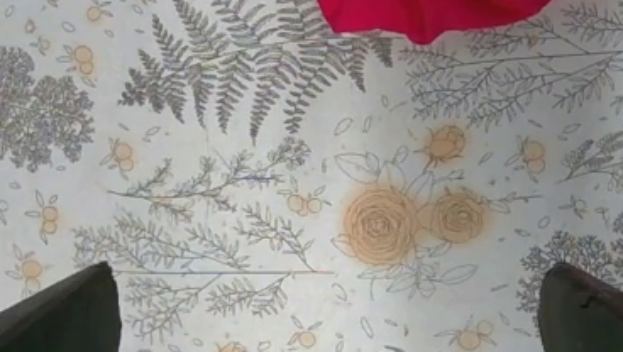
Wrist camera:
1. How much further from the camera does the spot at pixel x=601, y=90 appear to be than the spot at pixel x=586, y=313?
0.246 m.
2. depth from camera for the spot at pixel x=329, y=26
0.393 m.
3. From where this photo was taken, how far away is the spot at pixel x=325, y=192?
0.401 m.
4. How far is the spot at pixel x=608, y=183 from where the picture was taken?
0.370 m.
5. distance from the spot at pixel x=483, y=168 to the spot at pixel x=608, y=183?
0.064 m.
